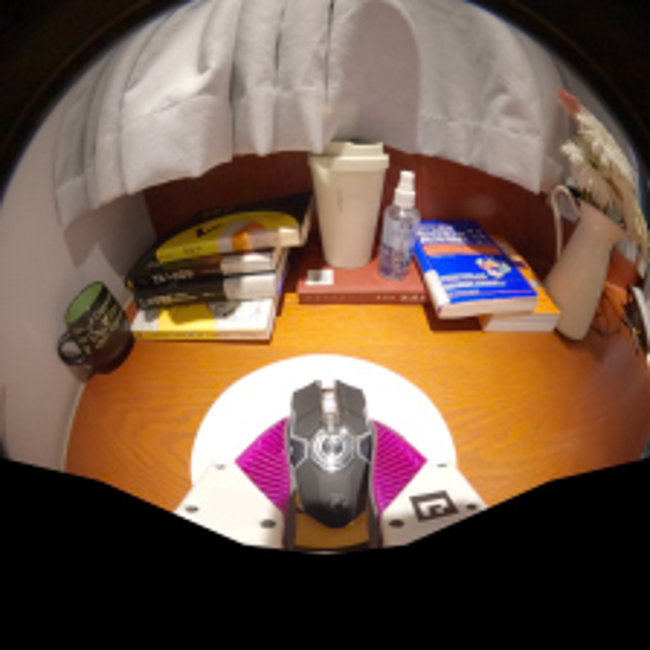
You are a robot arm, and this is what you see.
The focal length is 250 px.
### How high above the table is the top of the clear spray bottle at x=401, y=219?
roughly 14.8 cm

